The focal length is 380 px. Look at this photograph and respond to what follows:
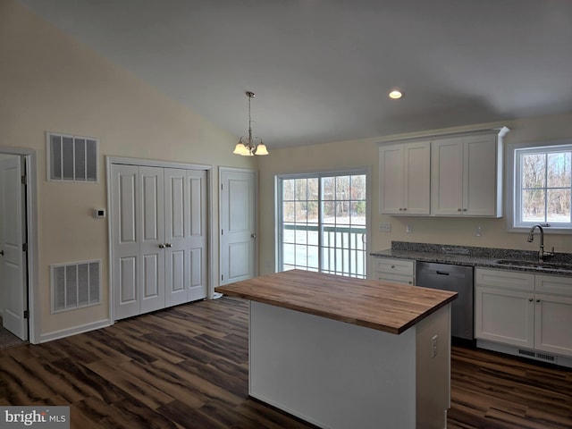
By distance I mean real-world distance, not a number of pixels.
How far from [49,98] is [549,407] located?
5.35 m

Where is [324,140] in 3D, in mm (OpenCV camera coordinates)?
(575, -1090, 5609)

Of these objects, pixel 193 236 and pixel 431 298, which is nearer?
pixel 431 298

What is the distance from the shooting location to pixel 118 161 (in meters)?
4.68

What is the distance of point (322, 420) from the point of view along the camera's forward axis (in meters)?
2.52

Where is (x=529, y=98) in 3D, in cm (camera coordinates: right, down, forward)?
(237, -113, 369)

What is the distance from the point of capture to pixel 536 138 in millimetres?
4012

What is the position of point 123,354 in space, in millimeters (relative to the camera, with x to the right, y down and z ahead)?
(-1611, 1390, 3770)

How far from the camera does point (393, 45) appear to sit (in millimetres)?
3248

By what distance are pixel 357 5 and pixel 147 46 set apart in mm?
2348

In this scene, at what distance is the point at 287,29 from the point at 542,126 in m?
2.85

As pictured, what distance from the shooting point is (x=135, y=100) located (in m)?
4.83

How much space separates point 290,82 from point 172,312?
133 inches

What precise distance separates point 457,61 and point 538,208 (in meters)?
1.94

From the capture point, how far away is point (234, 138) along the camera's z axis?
6086 mm

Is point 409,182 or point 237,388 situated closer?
point 237,388

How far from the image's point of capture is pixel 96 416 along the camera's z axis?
2686 millimetres

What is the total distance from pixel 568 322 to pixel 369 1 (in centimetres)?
317

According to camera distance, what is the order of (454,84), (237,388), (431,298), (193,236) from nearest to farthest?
(431,298) < (237,388) < (454,84) < (193,236)

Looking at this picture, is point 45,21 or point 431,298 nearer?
point 431,298

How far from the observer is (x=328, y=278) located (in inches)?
123

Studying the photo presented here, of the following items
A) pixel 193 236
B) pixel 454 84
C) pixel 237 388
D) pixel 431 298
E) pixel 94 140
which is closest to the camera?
pixel 431 298

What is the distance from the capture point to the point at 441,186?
14.2ft
